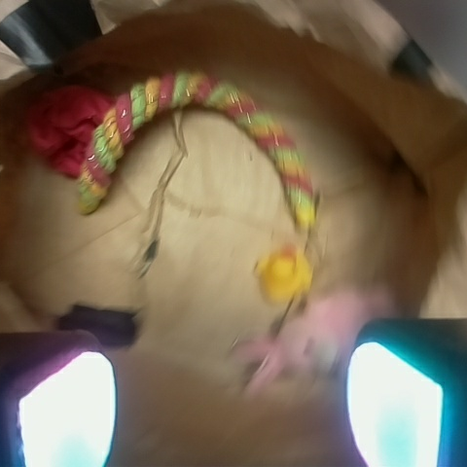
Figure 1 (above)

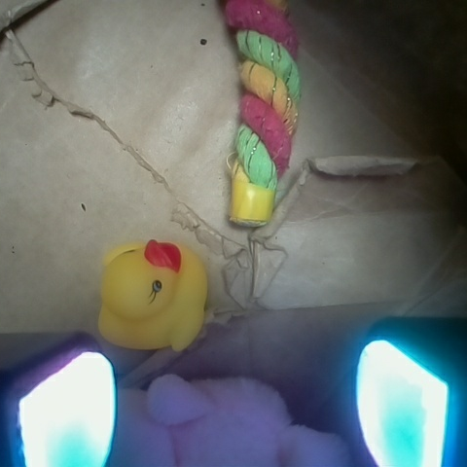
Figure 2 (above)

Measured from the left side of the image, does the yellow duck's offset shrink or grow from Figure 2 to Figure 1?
grow

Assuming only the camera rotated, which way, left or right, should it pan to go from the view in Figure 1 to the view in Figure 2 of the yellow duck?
right

